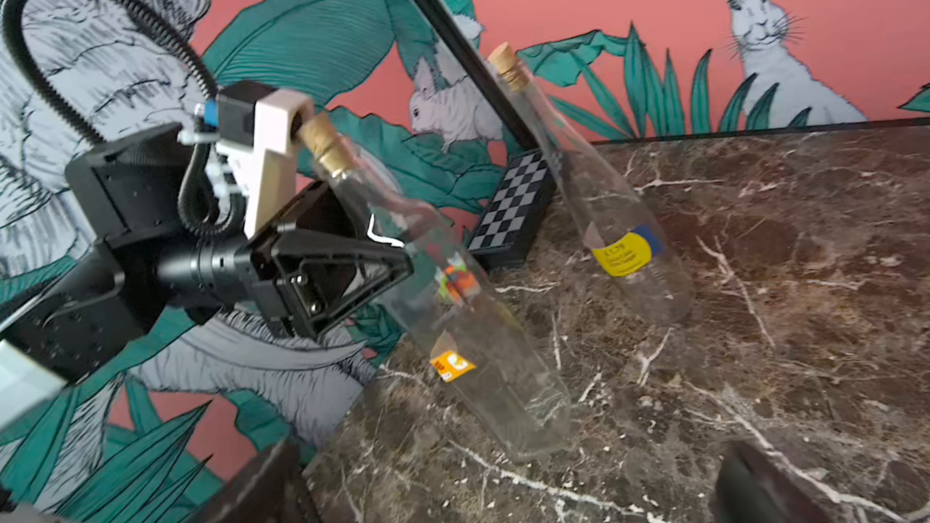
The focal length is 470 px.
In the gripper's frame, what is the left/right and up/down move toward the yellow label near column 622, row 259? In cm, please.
Right by 11.8 centimetres / down by 17.7 centimetres.
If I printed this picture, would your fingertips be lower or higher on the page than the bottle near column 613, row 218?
Lower.
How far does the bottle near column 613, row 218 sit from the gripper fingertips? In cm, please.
About 37.6 centimetres.
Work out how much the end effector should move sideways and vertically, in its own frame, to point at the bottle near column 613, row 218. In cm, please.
Right by 10.4 centimetres / down by 13.5 centimetres.
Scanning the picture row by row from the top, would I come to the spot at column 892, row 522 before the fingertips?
No.
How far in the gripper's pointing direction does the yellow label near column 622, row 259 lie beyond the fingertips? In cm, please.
About 33.3 centimetres.
